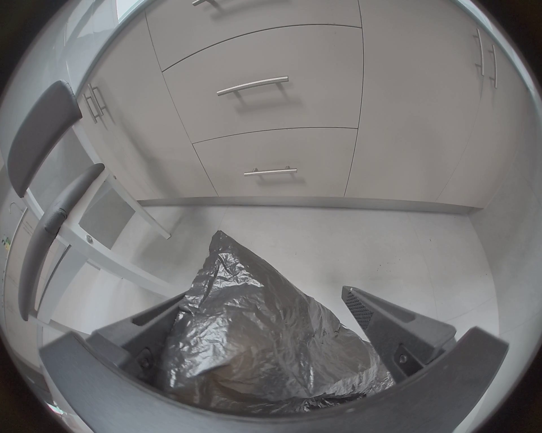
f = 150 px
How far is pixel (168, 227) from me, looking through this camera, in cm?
65.6 cm
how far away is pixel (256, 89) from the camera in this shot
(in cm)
25.1 cm
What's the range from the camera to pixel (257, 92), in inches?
10.1 in
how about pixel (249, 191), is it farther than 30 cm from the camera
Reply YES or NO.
YES
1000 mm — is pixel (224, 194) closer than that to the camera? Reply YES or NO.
YES
